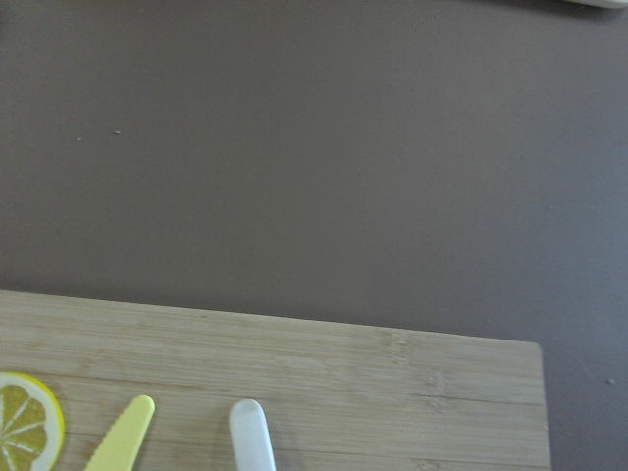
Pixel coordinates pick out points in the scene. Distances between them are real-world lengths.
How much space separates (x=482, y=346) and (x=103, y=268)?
20.4 cm

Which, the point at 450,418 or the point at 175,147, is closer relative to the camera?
the point at 450,418

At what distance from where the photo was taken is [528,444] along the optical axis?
0.23m

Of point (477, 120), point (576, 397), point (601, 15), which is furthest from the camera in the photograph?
point (601, 15)

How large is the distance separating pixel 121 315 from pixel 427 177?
190 mm

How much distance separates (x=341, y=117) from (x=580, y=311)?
18.4cm

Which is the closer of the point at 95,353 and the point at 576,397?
the point at 95,353

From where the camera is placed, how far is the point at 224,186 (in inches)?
10.38

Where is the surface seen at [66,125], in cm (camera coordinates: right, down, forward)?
(-14.4, -6.5, 26.4)

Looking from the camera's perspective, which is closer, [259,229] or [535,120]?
[259,229]

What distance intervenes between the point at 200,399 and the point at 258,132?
15.5 centimetres

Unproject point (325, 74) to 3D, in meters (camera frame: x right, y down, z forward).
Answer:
(0.007, -0.107, 0.296)

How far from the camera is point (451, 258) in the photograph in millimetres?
267

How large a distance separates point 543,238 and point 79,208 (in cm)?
27.0

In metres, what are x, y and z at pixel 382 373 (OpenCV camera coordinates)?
(0.034, 0.068, 0.229)

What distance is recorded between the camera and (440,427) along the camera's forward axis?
22.4 cm

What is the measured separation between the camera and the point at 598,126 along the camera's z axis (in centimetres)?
31.0

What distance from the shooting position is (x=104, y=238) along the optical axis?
24.6 centimetres

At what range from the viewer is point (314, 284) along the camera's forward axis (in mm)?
252

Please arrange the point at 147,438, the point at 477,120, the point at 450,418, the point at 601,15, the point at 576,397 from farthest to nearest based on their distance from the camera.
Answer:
the point at 601,15 → the point at 477,120 → the point at 576,397 → the point at 450,418 → the point at 147,438

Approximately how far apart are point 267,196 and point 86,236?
0.10m

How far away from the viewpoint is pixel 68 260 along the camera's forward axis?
0.787ft

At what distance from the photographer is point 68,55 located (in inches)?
10.93
